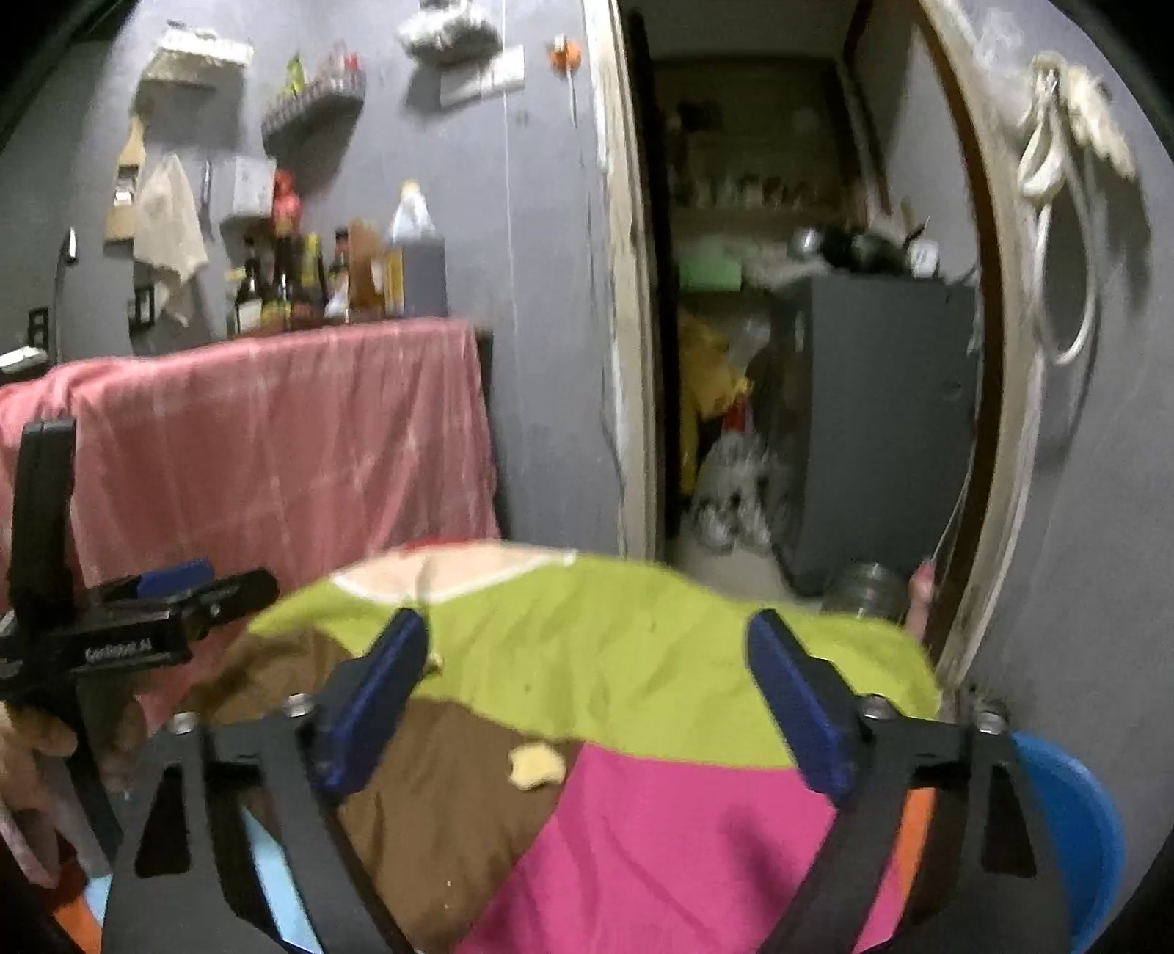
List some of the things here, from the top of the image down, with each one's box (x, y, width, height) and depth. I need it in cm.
plastic bag: [388, 181, 49, 64]; 55.7 cm
glass bottle: [326, 227, 23, 97]; 64.3 cm
glass bottle: [291, 233, 33, 96]; 64.7 cm
glass bottle: [261, 235, 35, 99]; 59.1 cm
glass bottle: [228, 238, 35, 100]; 60.4 cm
dark gray refrigerator: [750, 274, 230, 323]; 88.3 cm
plastic bag: [727, 314, 44, 62]; 161.4 cm
pink checkered cloth: [0, 319, 499, 405]; 36.9 cm
plastic bag: [692, 431, 79, 122]; 149.8 cm
colorful blanket: [189, 544, 749, 410]; 20.5 cm
metal pot: [822, 562, 86, 63]; 90.7 cm

